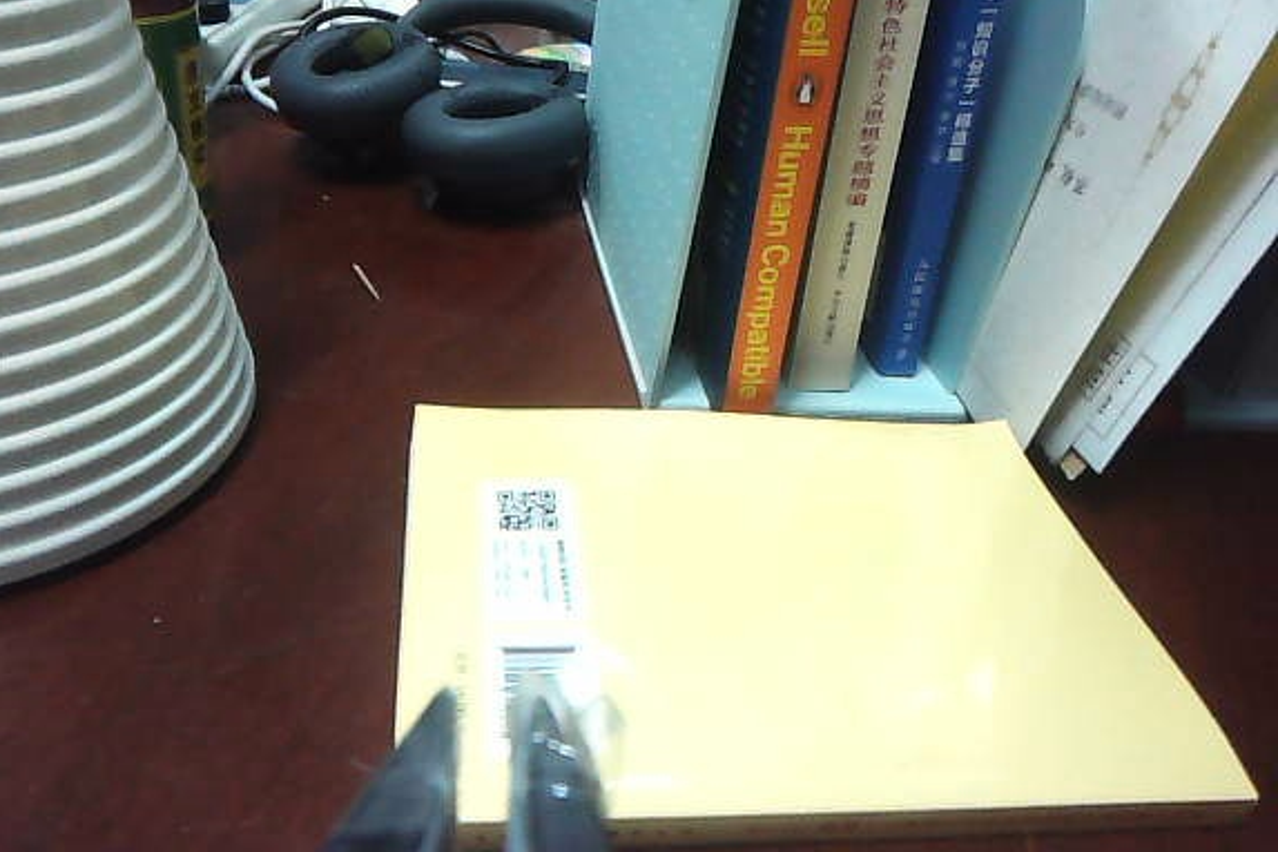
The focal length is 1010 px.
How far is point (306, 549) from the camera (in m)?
0.271
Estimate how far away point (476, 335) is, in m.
0.369
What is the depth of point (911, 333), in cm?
35.2
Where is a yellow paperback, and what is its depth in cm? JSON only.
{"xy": [812, 621], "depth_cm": 25.5}
